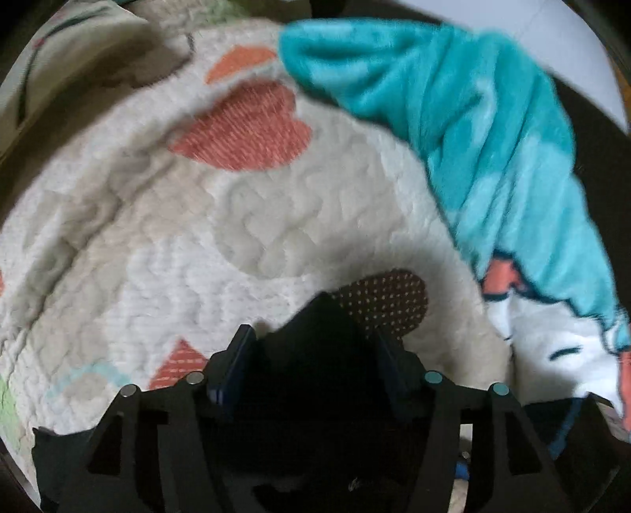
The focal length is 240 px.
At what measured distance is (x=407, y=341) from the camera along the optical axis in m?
0.137

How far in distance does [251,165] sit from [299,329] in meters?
0.101

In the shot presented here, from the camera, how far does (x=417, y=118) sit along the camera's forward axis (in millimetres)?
142

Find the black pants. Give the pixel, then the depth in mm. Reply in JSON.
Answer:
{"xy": [316, 355], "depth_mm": 121}

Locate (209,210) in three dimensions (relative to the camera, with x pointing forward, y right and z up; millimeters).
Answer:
(129, -61, 32)

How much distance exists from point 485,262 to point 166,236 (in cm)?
21.4

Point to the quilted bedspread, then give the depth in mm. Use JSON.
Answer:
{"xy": [245, 229], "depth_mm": 132}

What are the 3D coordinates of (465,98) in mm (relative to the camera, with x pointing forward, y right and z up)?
(107, 98, 109)

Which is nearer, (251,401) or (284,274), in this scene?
(251,401)

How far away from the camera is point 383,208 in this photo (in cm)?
15.2

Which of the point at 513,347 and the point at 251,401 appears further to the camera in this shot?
the point at 513,347

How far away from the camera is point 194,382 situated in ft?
0.231

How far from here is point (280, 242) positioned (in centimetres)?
13.4

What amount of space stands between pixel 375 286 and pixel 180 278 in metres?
0.111

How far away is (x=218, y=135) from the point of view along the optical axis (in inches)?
5.34

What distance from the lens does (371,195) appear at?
152 millimetres

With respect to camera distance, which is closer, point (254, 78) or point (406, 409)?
point (406, 409)

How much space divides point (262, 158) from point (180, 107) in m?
0.071

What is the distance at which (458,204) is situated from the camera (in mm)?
153
